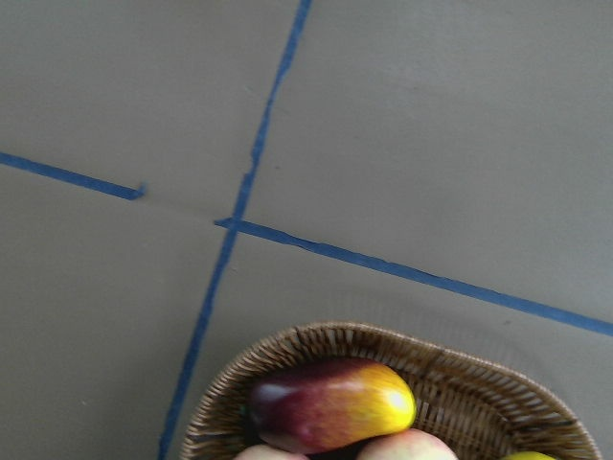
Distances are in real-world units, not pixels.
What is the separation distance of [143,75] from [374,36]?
0.210 meters

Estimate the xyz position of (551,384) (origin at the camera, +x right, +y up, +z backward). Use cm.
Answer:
(19.9, -12.8, -36.1)

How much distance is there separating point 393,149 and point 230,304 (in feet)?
0.635

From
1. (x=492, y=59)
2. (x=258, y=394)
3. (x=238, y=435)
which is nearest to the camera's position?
(x=258, y=394)

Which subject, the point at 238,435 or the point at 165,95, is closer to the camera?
the point at 238,435

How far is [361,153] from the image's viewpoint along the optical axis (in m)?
0.384

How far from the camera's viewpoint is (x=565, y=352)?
14.28 inches

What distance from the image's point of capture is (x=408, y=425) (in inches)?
12.74

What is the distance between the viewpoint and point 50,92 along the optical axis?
40.2cm

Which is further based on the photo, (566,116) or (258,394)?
(566,116)

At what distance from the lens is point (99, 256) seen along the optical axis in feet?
1.273

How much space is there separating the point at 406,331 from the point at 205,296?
0.567 feet

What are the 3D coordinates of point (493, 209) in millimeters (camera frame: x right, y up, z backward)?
(157, 16, -375)

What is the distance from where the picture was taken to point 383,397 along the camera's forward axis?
1.017 feet

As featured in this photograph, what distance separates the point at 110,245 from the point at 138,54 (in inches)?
6.88

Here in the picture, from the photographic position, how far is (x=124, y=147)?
0.395 m

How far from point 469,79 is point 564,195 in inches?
5.03

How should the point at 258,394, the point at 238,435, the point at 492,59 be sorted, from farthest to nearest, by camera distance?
1. the point at 492,59
2. the point at 238,435
3. the point at 258,394

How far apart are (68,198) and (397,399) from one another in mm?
323

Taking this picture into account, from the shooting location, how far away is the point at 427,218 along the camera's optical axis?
1.235 ft

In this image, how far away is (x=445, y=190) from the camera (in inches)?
14.87

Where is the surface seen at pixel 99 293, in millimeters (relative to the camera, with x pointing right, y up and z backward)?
(-182, -57, -385)
